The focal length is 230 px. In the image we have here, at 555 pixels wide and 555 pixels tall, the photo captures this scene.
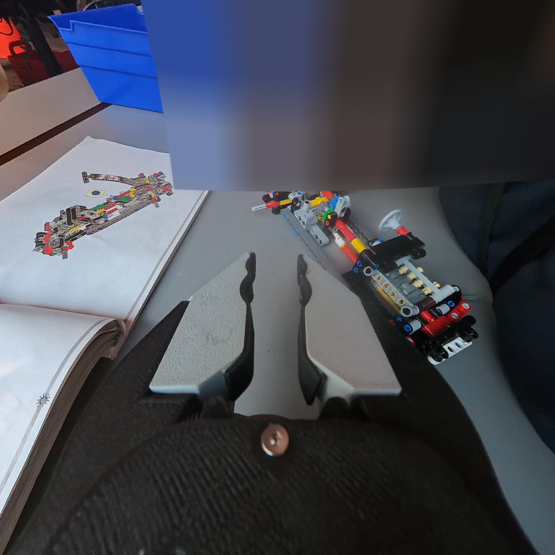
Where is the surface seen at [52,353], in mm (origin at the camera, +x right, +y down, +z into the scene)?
(-126, 43, 131)

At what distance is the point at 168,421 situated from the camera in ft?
0.18

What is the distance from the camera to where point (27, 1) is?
4.015 ft

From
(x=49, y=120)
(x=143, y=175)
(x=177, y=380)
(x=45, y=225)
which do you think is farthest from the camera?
(x=49, y=120)

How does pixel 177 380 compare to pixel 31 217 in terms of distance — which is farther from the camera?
pixel 31 217

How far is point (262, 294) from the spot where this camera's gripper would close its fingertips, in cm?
6.1

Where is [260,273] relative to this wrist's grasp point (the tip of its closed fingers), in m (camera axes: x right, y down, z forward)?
(-0.016, 0.011, 0.065)

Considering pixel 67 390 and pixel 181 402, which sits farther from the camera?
pixel 67 390

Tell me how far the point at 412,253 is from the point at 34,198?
0.38 m

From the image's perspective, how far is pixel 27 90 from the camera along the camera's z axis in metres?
0.42

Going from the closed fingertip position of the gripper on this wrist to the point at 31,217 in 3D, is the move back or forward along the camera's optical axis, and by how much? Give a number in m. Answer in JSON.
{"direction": "forward", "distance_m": 0.078}

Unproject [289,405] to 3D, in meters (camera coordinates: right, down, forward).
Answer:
(0.008, 0.085, 0.154)

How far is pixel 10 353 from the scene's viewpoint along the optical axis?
13.3 centimetres

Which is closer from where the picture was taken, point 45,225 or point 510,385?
point 510,385

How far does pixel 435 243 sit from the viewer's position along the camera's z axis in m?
0.26

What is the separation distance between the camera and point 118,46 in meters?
0.34

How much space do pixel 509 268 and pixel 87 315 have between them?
1.098 ft

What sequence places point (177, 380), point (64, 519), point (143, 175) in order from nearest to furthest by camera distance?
point (64, 519) → point (177, 380) → point (143, 175)

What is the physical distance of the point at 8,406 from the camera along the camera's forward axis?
0.12m

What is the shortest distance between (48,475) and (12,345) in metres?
0.07

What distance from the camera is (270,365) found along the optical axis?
16.9 cm

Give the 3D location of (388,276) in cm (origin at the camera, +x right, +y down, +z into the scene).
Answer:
(9.0, -0.1, 18.9)

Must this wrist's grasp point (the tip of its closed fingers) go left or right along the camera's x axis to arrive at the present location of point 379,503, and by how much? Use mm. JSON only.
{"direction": "right", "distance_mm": 19}

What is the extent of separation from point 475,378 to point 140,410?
22.1 centimetres

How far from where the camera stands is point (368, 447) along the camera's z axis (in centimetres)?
4.9

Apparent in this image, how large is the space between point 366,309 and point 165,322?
0.07m

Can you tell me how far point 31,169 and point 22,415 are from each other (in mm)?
313
